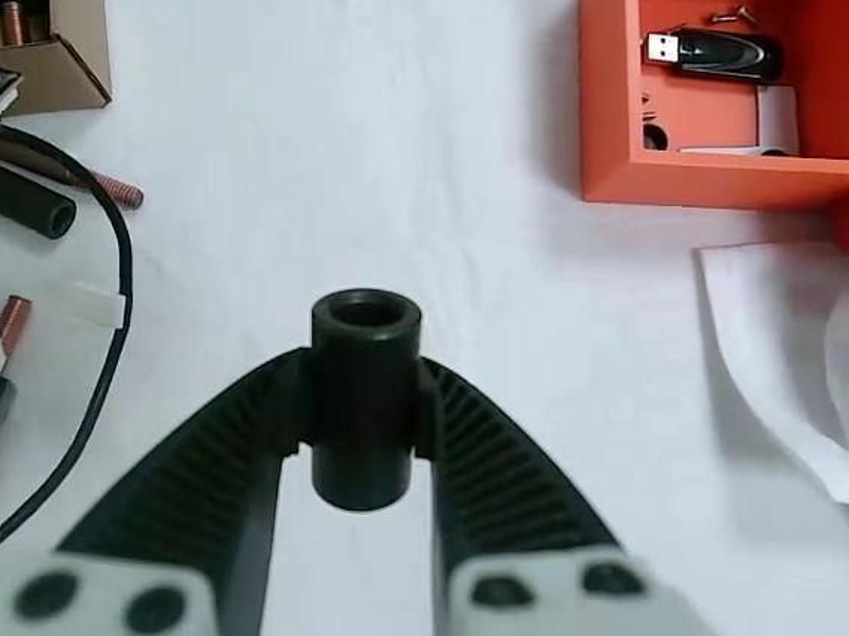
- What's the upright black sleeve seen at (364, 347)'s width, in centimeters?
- 2.1 cm
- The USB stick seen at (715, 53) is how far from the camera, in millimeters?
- 294 mm
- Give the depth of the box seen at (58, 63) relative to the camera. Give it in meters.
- 0.255 m
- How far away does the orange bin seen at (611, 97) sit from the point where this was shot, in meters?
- 0.265 m
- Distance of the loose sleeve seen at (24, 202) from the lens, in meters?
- 0.266 m
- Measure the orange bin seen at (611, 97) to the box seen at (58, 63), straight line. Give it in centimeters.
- 21.3 cm
